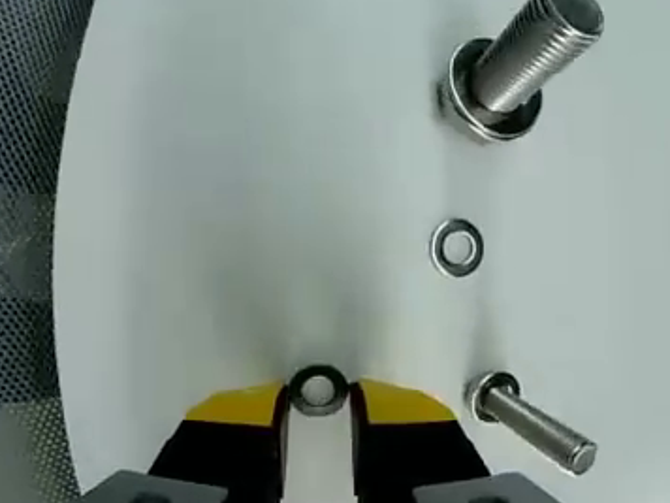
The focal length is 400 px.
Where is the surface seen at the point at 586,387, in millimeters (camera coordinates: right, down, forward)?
(109, 61, 141)

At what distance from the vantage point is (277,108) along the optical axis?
134 millimetres

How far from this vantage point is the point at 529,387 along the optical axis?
13.8 centimetres

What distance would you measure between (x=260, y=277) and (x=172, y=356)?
43 millimetres

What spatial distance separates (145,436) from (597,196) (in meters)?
0.20

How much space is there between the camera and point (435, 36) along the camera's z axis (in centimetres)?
13.9

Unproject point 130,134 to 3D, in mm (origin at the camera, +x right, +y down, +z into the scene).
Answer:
(-76, -43, 130)

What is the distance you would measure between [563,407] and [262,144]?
0.530ft

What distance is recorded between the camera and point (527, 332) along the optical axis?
139 millimetres

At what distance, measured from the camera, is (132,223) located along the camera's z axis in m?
0.13

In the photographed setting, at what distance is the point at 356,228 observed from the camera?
135mm

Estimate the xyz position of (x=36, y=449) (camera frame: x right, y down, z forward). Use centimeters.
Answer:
(-13.5, 9.9, 13.0)

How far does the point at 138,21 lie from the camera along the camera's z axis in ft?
0.43

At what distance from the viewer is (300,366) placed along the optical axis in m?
0.13

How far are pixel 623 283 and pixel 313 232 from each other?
139 mm

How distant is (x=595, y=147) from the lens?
14.3 centimetres

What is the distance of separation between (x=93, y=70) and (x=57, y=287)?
0.295 feet

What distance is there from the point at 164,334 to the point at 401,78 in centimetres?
12.7
